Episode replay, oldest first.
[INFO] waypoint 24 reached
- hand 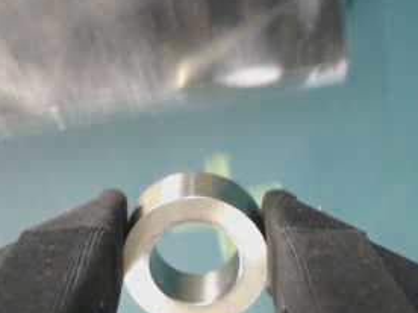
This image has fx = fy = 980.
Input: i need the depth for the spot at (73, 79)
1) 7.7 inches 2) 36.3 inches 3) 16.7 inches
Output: 1) 7.7 inches
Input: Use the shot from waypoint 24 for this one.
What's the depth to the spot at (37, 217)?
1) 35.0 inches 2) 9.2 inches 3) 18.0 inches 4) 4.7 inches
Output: 2) 9.2 inches
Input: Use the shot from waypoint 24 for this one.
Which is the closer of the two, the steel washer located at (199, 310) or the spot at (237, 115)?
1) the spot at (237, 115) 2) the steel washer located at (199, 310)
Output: 2) the steel washer located at (199, 310)
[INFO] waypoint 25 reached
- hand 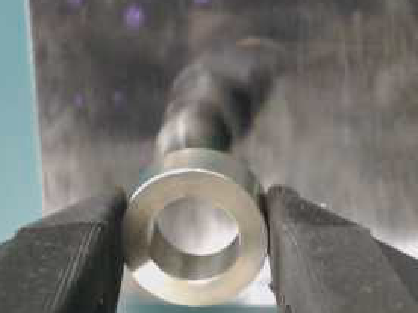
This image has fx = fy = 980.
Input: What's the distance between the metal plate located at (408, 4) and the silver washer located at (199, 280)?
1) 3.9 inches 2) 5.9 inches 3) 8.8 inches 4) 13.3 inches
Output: 1) 3.9 inches
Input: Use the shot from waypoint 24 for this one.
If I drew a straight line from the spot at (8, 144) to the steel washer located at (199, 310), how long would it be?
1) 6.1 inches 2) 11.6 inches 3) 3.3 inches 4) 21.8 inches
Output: 3) 3.3 inches
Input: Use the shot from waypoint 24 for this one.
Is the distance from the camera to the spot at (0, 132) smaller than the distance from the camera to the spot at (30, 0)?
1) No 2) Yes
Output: 1) No
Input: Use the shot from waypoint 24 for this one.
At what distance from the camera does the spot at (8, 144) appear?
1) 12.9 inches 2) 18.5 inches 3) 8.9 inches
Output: 3) 8.9 inches
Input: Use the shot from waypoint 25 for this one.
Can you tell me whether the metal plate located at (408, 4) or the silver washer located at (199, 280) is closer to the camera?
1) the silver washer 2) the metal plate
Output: 1) the silver washer
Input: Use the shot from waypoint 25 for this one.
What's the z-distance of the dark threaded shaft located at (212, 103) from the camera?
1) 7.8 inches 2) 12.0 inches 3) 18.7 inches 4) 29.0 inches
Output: 1) 7.8 inches
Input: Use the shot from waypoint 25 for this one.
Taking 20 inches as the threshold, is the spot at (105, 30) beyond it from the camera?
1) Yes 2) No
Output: 2) No
